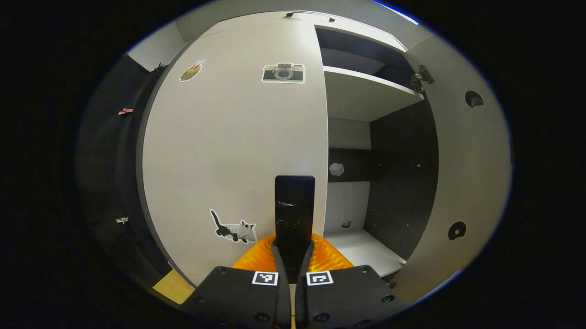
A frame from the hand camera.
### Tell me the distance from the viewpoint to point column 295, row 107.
Maybe 14.4 cm.

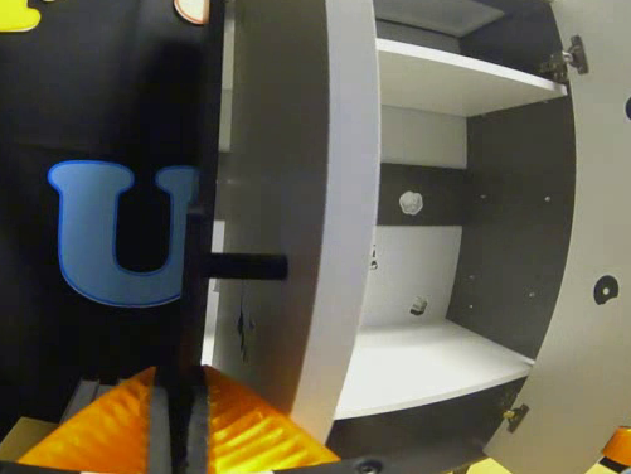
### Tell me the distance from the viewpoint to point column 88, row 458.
Maybe 7.3 cm.

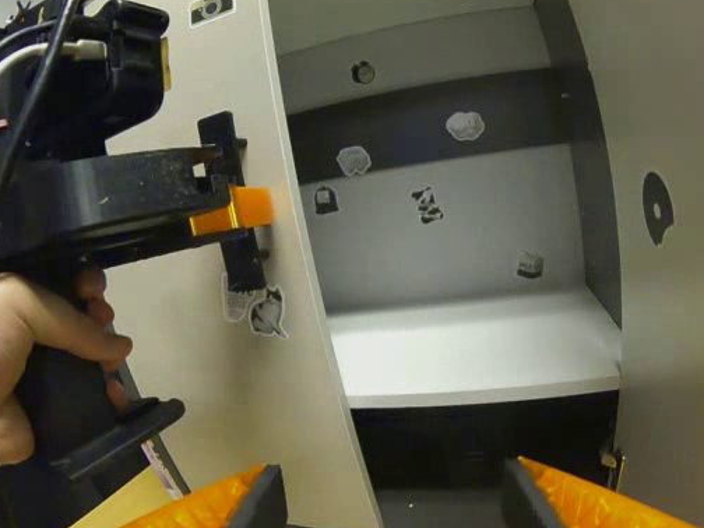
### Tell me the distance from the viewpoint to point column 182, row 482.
Maybe 41.7 cm.

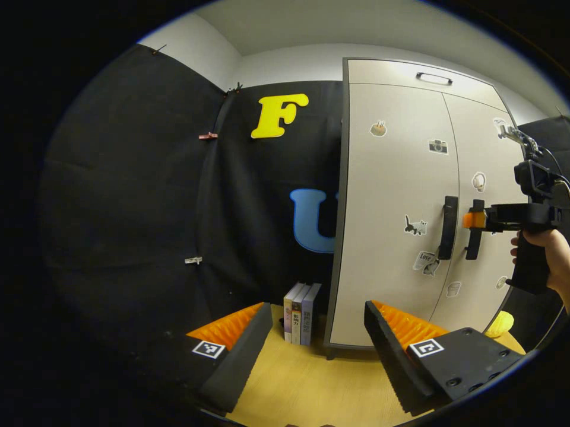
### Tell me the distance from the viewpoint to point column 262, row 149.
Maybe 89.2 cm.

